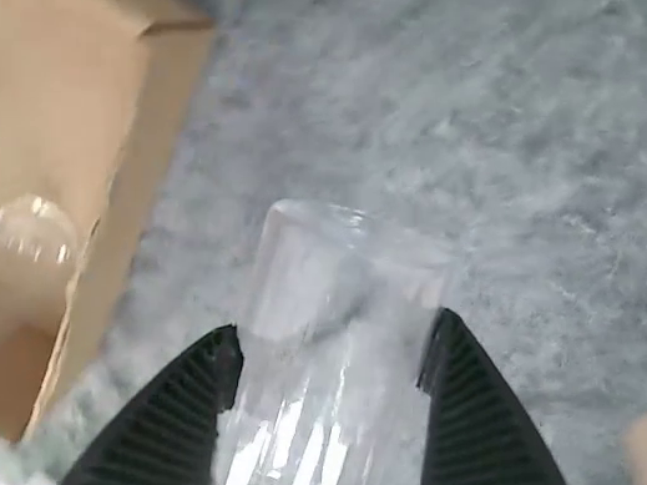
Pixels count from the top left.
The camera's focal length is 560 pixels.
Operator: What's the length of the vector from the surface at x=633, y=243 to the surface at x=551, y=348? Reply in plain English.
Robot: About 48 millimetres.
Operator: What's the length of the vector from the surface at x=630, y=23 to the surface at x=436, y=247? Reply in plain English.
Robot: About 94 millimetres.
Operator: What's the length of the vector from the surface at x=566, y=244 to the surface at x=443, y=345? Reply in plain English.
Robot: About 96 millimetres.
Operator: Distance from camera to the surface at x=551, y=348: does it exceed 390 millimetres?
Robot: no
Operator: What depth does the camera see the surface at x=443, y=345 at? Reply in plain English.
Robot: The depth is 122 millimetres.
